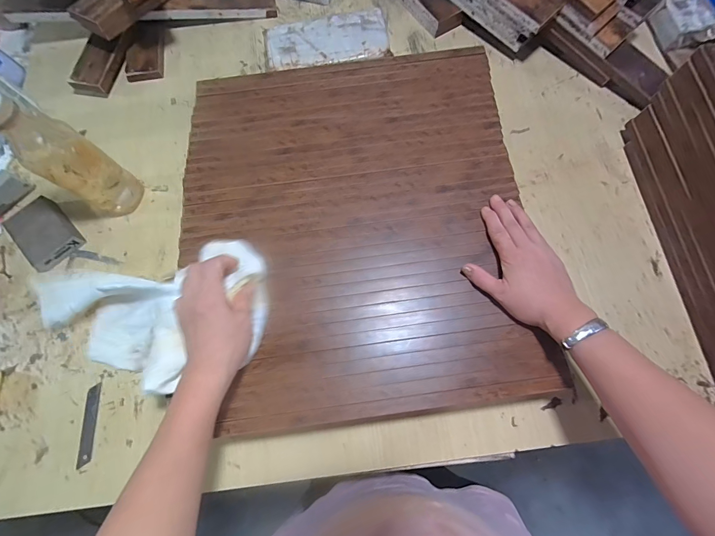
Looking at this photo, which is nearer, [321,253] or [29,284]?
[321,253]

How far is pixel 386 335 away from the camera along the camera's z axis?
403 mm

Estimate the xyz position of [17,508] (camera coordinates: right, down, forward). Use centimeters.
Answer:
(-42.4, 30.0, 40.8)

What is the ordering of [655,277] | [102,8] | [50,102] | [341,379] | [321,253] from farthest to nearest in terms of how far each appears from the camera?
1. [50,102]
2. [102,8]
3. [655,277]
4. [321,253]
5. [341,379]

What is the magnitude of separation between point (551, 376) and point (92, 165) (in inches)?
25.03

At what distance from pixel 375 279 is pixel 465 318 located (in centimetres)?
12.2

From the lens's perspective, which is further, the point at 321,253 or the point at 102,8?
the point at 102,8

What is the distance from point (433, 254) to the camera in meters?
0.426

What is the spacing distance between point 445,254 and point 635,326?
0.289 m

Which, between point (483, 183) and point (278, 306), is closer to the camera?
point (278, 306)

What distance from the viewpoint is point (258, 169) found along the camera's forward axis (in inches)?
18.61

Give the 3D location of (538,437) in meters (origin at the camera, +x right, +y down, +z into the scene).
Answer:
(0.228, 0.215, 0.413)

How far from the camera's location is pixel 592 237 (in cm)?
49.3

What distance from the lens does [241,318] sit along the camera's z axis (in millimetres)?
361

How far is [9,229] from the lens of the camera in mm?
492

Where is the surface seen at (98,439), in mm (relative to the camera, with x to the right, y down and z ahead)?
(-339, 225, 428)

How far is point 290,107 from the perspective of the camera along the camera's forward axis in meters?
0.505

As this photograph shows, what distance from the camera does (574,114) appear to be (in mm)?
563

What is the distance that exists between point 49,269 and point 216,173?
29.8 cm

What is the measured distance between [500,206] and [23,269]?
711mm

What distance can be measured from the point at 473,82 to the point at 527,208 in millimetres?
215

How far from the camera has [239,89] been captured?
1.702 feet

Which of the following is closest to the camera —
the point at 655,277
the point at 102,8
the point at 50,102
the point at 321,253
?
the point at 321,253
